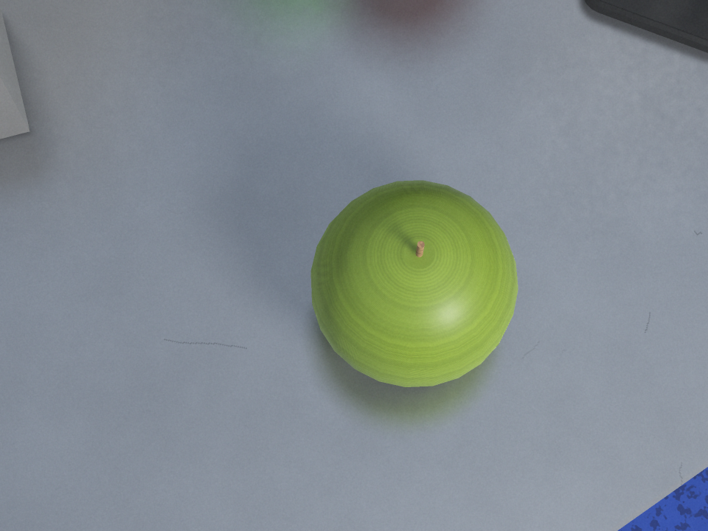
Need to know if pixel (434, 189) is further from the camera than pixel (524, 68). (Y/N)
N.
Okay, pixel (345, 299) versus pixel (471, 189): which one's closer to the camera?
Pixel (345, 299).
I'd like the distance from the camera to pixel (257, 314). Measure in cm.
53.0 cm.
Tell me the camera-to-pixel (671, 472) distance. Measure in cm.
51.3 cm.
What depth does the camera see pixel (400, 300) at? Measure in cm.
46.2 cm.
